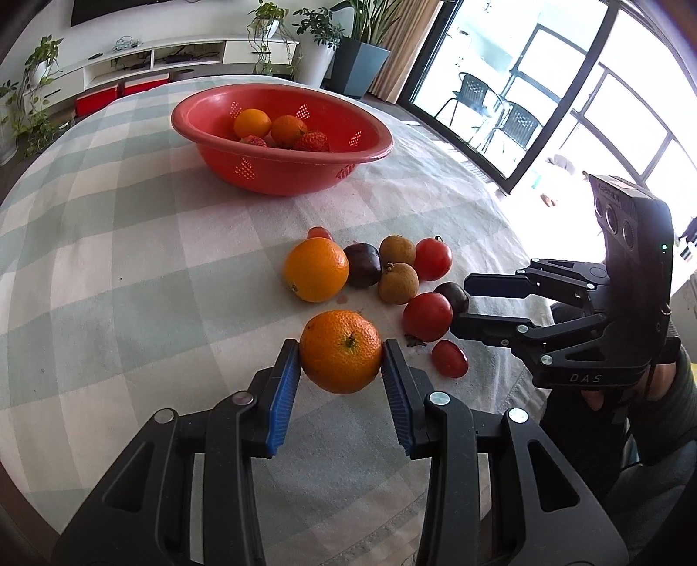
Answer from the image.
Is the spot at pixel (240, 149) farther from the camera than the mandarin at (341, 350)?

yes

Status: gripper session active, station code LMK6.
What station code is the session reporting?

LMK6.

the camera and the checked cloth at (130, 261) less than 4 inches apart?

no

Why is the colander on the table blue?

It's actually red.

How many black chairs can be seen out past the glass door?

Two.

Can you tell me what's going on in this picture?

A gripper holds an orange above a checked tablecloth scattered with fruit, with a colander of more fruit behind and a second gripper held at the right.

